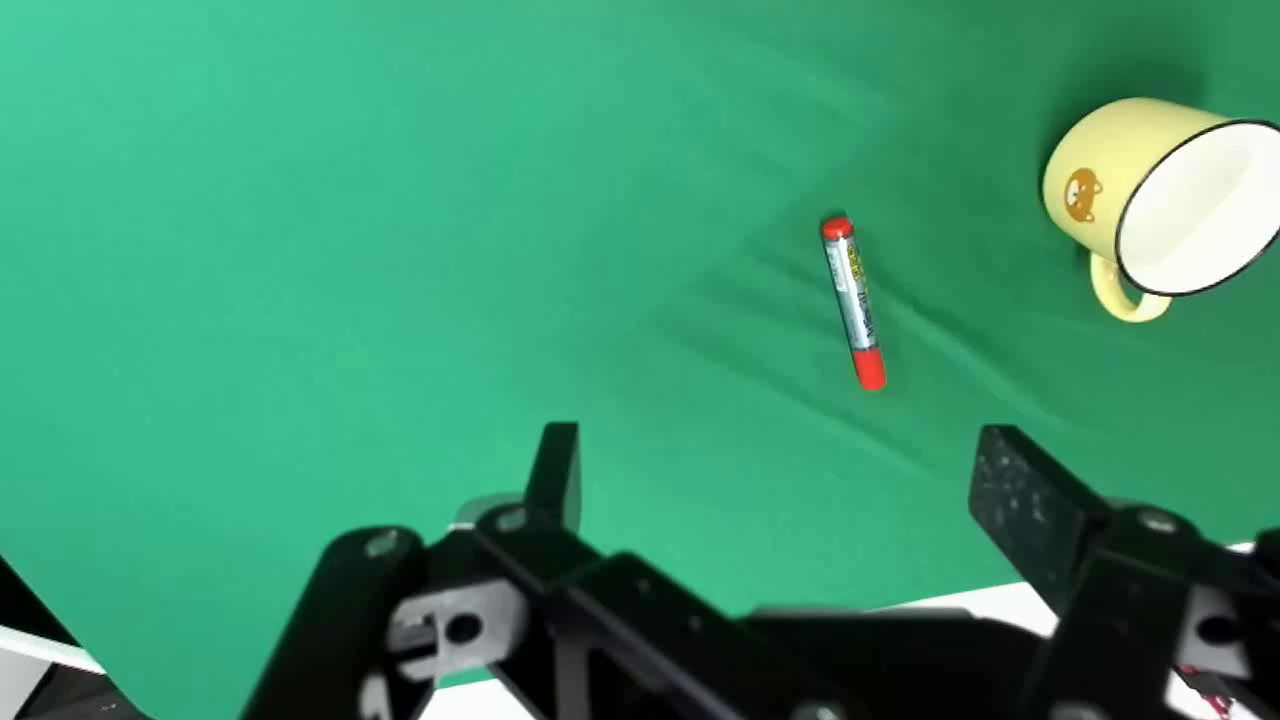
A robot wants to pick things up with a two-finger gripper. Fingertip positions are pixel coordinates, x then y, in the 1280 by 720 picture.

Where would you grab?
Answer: [[824, 318], [881, 298]]

